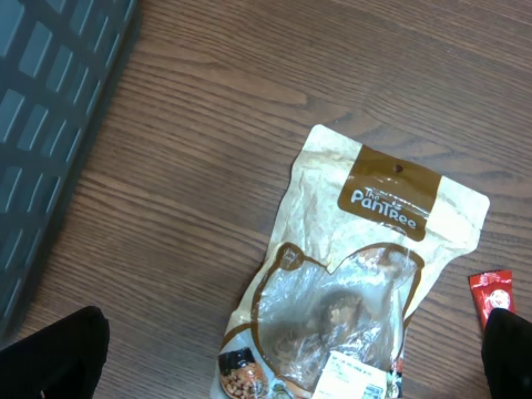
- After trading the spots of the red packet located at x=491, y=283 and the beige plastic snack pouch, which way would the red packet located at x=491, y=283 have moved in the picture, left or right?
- Left
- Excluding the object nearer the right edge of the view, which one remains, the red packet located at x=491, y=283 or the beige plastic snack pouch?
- The beige plastic snack pouch
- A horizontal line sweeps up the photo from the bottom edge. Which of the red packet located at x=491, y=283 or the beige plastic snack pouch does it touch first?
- The red packet
